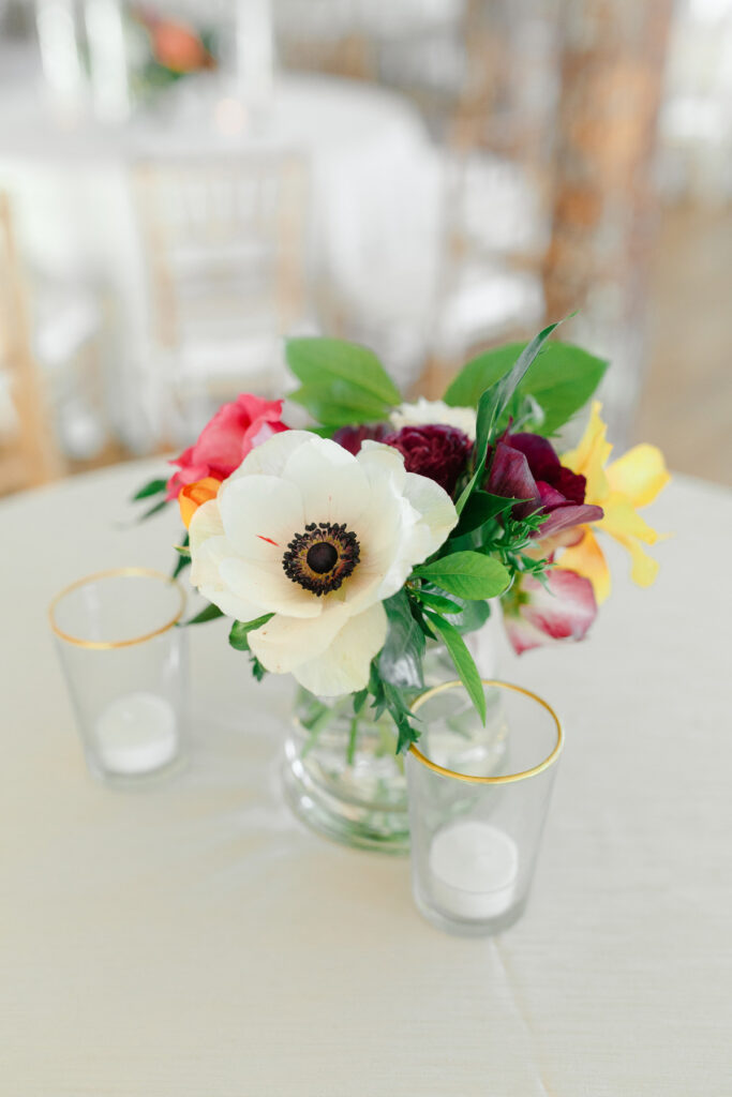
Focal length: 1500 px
which farther the clear glass vase @ <369, 763> vs the floral centerpiece @ <402, 540> - The clear glass vase.
camera-to-glass votive cup @ <478, 808> distance - 63 centimetres.
camera range to the white tealight candle @ <473, 870> - 63 centimetres.
